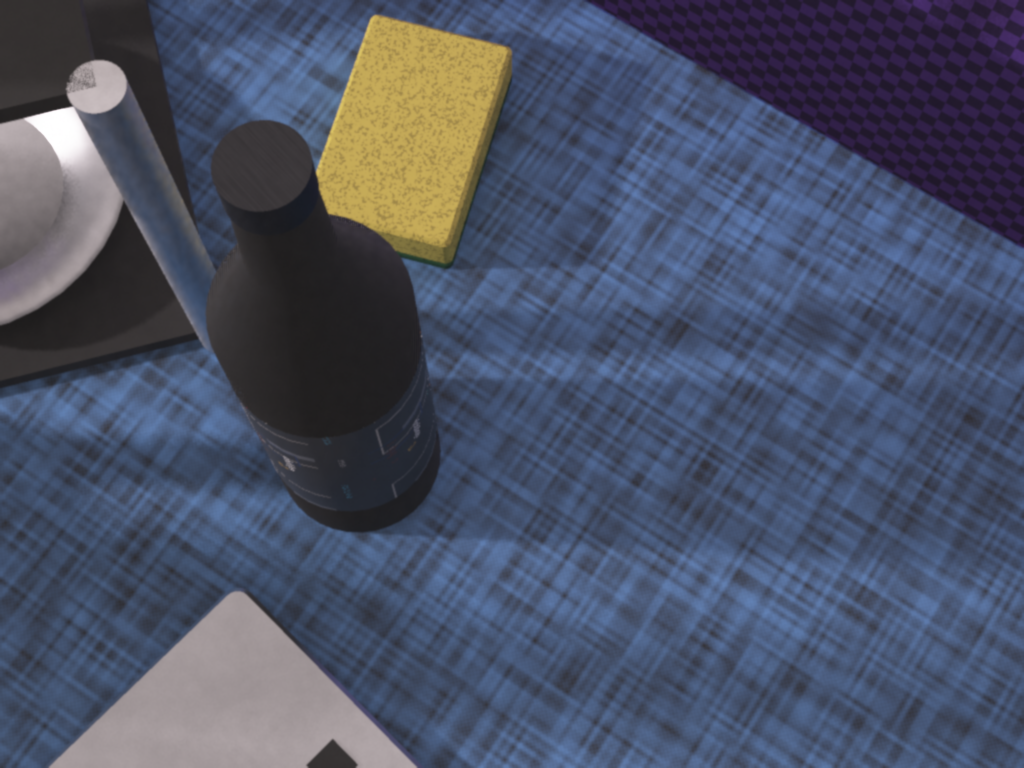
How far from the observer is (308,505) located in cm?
72.6

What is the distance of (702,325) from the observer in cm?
78.3

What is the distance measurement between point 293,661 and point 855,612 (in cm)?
25.4

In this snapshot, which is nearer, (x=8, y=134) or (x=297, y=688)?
(x=297, y=688)

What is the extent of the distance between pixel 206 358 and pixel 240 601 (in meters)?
0.124

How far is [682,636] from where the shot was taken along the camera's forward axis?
0.735 m

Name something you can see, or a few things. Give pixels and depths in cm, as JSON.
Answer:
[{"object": "sponge", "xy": [415, 135], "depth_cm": 78.5}]

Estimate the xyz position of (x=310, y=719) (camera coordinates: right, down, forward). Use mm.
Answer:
(-88, 147, 712)

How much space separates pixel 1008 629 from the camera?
73.4cm

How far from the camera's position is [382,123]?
0.787 m

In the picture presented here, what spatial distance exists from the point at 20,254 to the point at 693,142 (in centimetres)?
33.5

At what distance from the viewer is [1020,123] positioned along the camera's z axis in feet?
3.223

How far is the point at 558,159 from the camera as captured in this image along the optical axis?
2.666 feet

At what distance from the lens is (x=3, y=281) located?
30.50 inches

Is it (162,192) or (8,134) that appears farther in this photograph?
(8,134)

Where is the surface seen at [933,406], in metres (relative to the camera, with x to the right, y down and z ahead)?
(0.200, 0.011, 0.769)

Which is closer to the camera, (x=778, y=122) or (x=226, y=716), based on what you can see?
(x=226, y=716)
